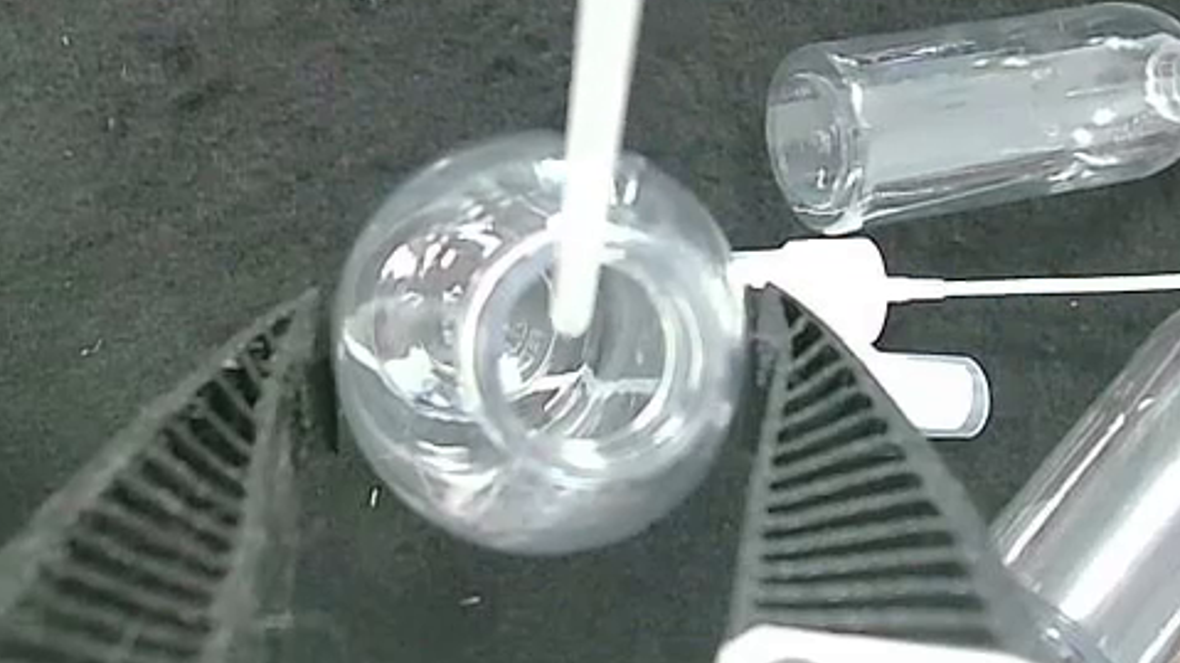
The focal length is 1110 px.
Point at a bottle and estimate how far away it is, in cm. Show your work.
Pixel: (966, 114)
Edges: (996, 21), (1028, 196)
Size in pixels = √((1028 − 996)² + (196 − 21)²) = 178 px
True size ≈ 4.1 cm
Depth = focal length × true size ÷ size in pixels = 1110 × 4.1 ÷ 178 = 25.6 cm
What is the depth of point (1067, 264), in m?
0.26
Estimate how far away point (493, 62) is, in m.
0.26
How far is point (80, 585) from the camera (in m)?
0.09
